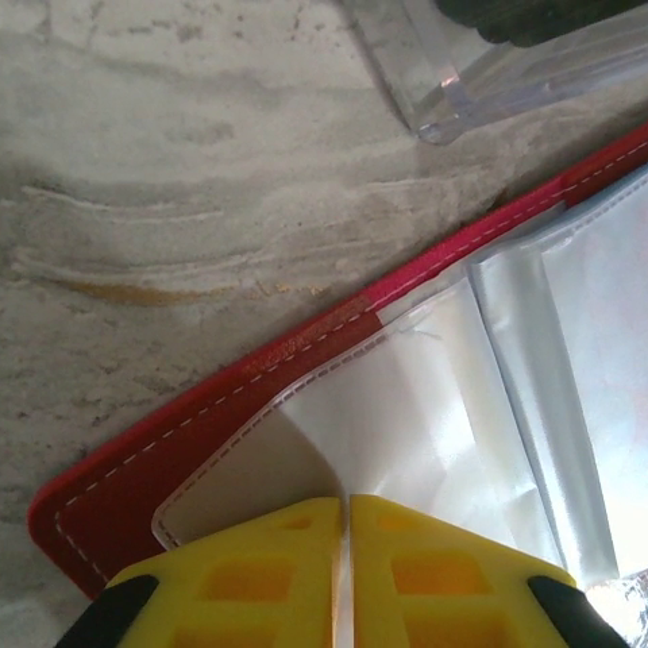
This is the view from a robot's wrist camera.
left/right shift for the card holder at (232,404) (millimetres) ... left 17
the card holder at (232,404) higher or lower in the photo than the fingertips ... higher
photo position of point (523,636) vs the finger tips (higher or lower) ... lower
